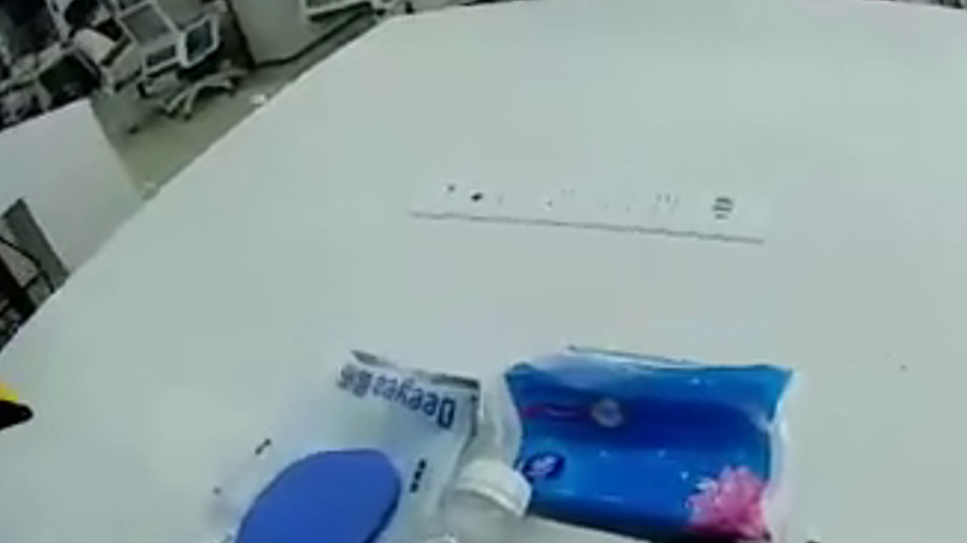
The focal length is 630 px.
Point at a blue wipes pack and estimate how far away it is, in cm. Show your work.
Pixel: (654, 449)
Edges: (637, 535), (650, 360)
Apparent size = √((650 − 637)² + (535 − 360)²) = 175 px
Physical size ≈ 8.2 cm
Depth = focal length × physical size ÷ apparent size = 630 × 8.2 ÷ 175 = 29.5 cm
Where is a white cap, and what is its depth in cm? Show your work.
Pixel: (487, 479)
Edges: (461, 469), (530, 496)
Apparent size = √((530 − 461)² + (496 − 469)²) = 74 px
Physical size ≈ 3.3 cm
Depth = focal length × physical size ÷ apparent size = 630 × 3.3 ÷ 74 = 28.1 cm
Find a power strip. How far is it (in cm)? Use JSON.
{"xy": [692, 218], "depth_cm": 44.5}
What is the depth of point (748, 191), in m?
0.455
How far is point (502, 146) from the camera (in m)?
0.594
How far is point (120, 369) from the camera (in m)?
0.482
